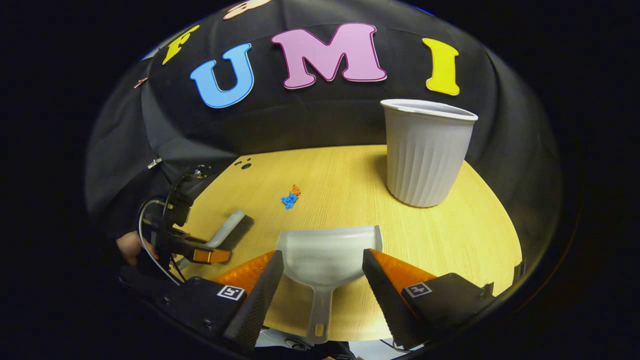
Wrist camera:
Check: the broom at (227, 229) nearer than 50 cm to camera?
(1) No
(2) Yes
(2) Yes
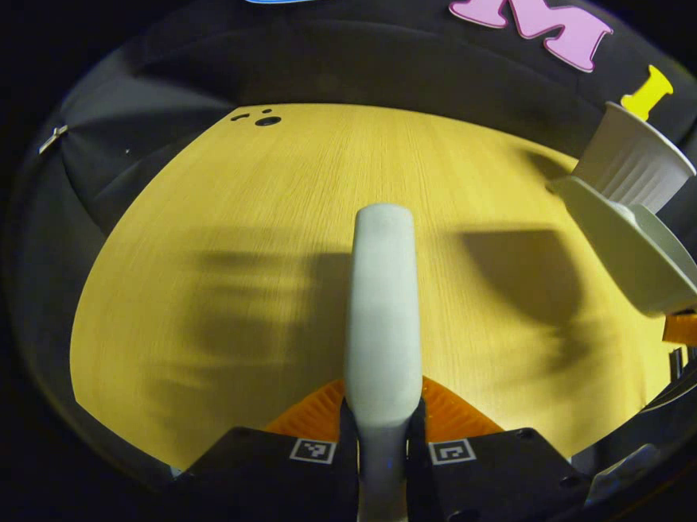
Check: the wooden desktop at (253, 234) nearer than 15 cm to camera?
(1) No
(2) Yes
(1) No
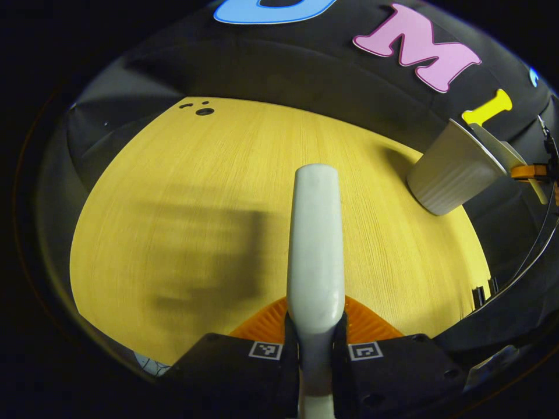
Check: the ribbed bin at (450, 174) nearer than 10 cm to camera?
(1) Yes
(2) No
(2) No
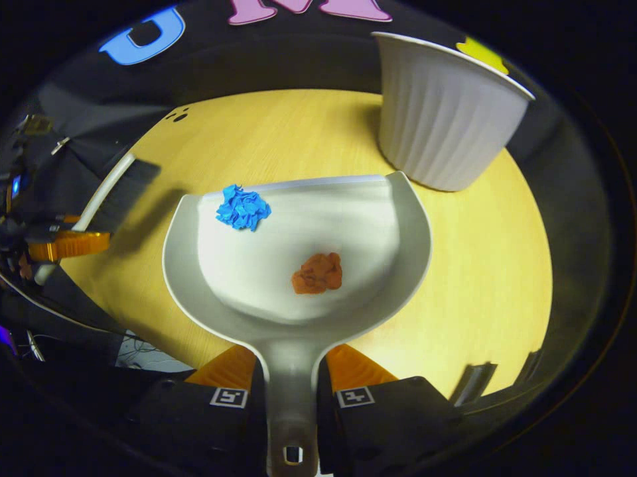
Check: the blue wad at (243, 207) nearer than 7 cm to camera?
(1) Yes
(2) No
(2) No
